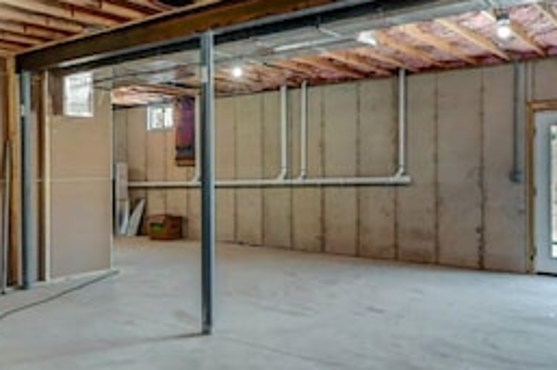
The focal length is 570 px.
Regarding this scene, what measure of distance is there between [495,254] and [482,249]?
16 centimetres

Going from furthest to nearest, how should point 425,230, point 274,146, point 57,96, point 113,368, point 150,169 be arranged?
point 150,169 > point 274,146 > point 425,230 > point 57,96 > point 113,368

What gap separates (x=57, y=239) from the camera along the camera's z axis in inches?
247

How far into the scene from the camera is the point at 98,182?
6624 mm

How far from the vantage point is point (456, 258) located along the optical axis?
285 inches

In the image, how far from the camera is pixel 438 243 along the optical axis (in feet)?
24.2

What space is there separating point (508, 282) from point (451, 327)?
207cm

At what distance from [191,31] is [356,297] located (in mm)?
2877

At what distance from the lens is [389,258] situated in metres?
7.80

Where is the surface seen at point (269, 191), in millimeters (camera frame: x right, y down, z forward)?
(-162, 83, 9027)

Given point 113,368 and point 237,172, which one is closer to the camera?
point 113,368

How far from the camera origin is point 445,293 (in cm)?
567

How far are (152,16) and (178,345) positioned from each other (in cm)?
254

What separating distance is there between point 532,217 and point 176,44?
4473 mm

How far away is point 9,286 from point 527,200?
19.0 ft

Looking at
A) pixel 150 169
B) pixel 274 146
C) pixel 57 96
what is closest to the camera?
pixel 57 96

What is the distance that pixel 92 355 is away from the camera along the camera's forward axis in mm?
3756

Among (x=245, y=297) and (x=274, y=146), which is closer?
(x=245, y=297)

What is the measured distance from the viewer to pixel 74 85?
615cm

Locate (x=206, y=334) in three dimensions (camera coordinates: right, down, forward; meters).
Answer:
(-0.54, 1.09, 4.25)

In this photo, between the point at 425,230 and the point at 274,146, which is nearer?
the point at 425,230

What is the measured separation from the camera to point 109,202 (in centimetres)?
673

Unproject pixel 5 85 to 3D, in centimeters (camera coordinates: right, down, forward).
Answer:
(-287, -105, 581)
